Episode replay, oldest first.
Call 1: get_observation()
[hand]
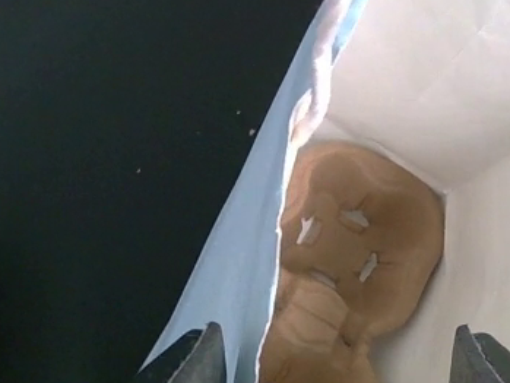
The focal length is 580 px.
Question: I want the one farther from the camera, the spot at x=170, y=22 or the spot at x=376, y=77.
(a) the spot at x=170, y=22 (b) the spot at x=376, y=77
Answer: (a)

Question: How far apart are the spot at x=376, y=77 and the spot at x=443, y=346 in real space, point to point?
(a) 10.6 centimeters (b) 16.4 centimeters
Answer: (b)

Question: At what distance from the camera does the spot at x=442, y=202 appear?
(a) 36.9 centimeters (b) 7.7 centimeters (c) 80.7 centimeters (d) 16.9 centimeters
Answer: (a)

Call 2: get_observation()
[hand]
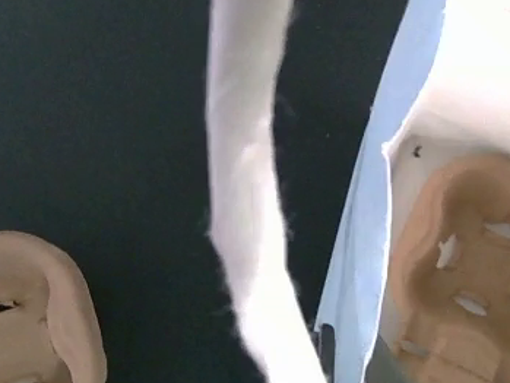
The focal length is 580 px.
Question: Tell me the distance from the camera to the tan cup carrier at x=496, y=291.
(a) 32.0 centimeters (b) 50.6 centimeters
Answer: (a)

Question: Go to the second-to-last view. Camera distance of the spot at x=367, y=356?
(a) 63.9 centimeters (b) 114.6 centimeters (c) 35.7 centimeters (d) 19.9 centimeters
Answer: (c)

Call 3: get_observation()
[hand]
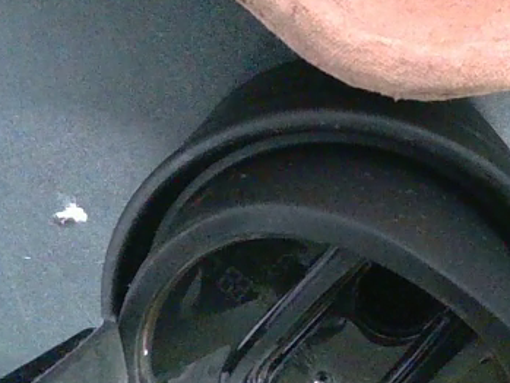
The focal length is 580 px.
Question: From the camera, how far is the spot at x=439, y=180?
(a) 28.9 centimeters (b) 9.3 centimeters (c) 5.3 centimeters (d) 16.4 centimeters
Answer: (b)

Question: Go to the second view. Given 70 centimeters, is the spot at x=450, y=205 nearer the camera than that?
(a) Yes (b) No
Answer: (a)

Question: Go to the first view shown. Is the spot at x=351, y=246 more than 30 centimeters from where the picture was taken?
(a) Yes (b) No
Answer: (a)

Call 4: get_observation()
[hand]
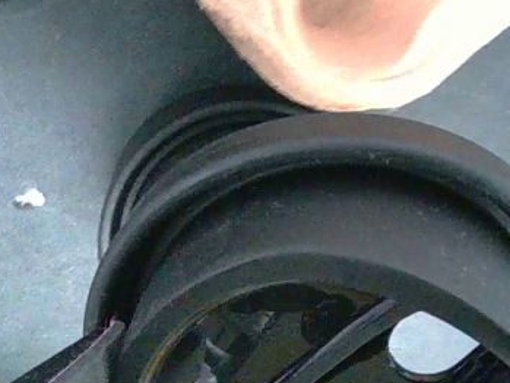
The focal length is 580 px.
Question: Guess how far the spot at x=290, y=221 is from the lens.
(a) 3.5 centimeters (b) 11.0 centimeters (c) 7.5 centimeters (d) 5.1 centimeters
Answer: (c)

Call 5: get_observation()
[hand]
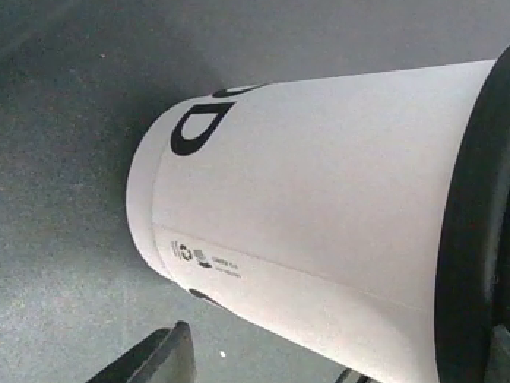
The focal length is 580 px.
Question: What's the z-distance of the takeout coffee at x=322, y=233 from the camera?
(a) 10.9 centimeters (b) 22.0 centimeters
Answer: (a)

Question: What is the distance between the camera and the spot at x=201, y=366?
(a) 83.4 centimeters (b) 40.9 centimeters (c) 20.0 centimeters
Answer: (c)

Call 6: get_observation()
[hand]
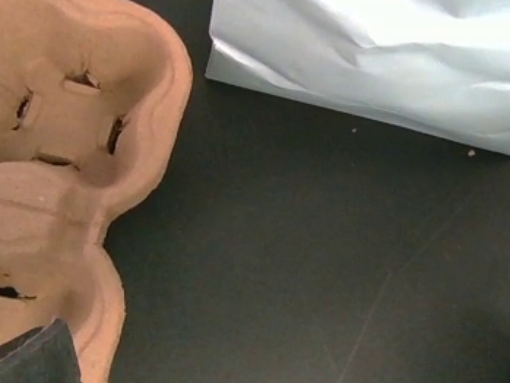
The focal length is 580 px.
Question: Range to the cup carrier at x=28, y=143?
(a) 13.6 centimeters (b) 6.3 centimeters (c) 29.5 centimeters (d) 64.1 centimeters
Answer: (c)

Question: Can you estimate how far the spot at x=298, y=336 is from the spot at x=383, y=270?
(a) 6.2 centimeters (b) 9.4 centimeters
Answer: (a)

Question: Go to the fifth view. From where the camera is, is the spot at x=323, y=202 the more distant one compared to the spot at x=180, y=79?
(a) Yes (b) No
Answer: (b)

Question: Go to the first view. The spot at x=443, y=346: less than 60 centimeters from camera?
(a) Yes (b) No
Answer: (a)

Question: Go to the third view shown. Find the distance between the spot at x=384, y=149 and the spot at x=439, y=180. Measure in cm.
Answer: 1.0 centimeters

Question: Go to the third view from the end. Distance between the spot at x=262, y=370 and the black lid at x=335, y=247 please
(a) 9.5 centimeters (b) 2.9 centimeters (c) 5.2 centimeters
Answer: (b)

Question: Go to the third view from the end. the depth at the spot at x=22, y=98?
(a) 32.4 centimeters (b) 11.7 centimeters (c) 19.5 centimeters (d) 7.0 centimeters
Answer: (c)

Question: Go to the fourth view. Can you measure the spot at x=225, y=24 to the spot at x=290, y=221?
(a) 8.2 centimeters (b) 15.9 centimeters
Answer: (a)

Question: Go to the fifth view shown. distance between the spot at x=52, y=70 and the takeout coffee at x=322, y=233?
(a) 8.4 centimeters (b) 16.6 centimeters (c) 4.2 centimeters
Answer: (a)

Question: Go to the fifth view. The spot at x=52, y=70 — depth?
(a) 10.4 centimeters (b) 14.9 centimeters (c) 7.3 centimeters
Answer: (b)

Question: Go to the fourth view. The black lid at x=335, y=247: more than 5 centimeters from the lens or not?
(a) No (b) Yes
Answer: (b)

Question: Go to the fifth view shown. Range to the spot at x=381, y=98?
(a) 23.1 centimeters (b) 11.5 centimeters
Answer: (b)

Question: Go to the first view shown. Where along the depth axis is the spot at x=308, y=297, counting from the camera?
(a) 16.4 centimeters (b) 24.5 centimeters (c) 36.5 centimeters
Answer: (c)

